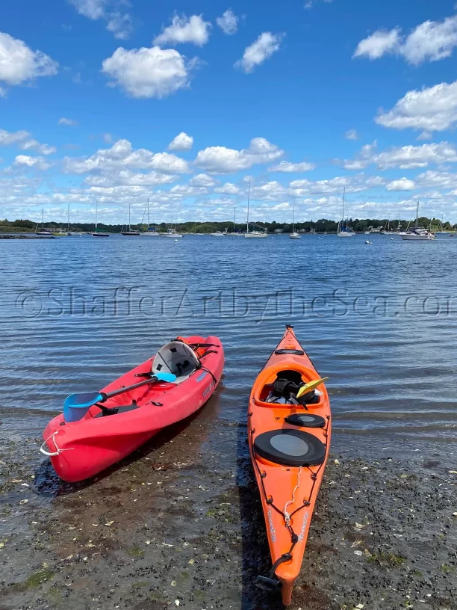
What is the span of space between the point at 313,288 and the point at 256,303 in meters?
7.63

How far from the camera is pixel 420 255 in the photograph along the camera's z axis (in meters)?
65.5

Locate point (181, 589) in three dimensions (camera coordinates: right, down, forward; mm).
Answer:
(-460, 2818, 4781)

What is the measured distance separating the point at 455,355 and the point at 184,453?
344 inches

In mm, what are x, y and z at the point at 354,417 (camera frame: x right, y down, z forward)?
(2396, 2142, 9060)

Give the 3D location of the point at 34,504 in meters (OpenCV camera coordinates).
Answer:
(-2.49, 2.57, 6.28)

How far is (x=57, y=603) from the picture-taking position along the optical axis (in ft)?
15.2

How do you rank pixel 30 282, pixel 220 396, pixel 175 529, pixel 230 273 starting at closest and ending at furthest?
pixel 175 529, pixel 220 396, pixel 30 282, pixel 230 273

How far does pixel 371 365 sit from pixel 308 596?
8.12 metres

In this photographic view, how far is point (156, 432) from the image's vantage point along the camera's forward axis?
7.85m

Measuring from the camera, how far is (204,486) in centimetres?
673

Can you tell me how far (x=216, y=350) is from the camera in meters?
11.7

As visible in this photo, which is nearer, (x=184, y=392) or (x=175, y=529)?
(x=175, y=529)

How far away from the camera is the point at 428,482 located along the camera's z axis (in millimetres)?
6625

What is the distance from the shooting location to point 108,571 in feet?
16.6

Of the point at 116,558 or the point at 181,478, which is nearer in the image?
the point at 116,558

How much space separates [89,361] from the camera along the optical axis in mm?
12887

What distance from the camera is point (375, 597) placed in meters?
4.58

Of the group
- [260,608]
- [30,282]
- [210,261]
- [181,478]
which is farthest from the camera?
[210,261]

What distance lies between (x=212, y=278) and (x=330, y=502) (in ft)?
100

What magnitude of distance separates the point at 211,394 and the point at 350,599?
581 cm

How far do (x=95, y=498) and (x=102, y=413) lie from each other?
1520 mm

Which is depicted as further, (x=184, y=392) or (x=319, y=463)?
(x=184, y=392)
